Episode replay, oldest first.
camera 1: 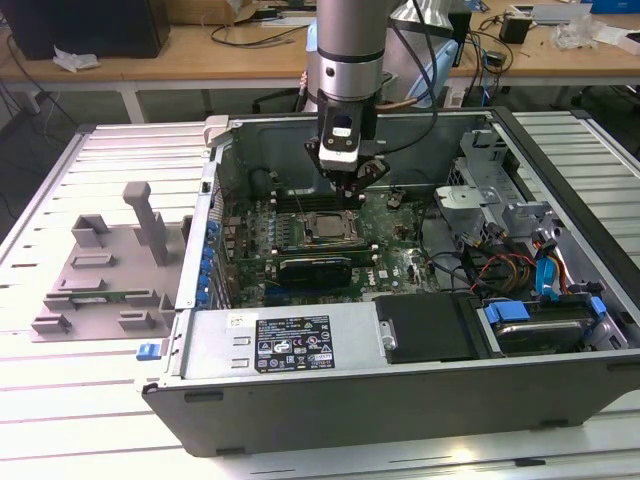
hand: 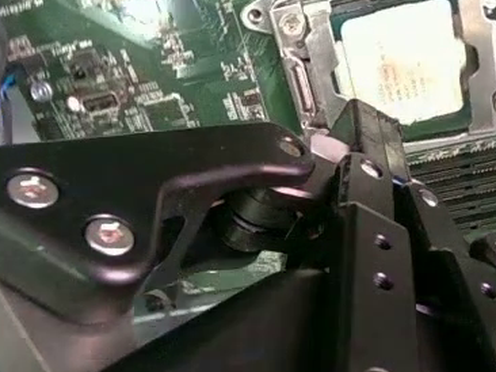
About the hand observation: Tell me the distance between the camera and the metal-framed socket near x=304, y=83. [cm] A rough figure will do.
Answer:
20
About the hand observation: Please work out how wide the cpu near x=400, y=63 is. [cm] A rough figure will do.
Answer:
5
